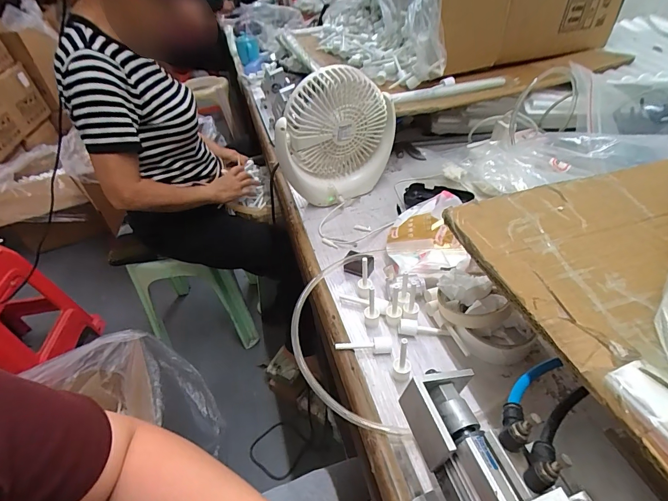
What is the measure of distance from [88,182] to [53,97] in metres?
1.363

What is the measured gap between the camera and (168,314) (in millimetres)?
1483

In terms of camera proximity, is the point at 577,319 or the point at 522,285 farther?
the point at 522,285

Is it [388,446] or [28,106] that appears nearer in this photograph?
[388,446]

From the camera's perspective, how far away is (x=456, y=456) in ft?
0.891

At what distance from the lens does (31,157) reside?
5.923ft

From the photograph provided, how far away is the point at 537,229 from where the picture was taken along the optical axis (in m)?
0.361

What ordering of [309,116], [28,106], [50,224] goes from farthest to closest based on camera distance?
[28,106], [50,224], [309,116]

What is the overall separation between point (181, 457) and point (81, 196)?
1.684m

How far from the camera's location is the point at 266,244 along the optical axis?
37.93 inches

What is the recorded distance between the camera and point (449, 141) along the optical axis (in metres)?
0.796

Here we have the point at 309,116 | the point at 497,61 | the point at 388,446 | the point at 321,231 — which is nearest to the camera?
the point at 388,446

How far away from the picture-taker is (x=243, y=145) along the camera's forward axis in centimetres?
118.6

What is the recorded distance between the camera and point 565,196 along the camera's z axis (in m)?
0.388

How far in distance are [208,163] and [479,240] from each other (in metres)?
0.790

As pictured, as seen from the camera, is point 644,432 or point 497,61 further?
point 497,61

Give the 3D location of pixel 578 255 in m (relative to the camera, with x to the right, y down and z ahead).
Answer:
(0.217, 0.005, 0.329)

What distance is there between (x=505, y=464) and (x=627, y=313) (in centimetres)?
14.5

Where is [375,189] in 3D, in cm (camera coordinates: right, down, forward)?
(7.7, -11.3, 68.4)

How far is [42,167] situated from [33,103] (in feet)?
2.228

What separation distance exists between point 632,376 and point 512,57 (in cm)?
77.9

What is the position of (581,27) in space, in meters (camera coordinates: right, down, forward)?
(0.537, -0.484, 0.805)

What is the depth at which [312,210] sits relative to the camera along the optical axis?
0.661 m
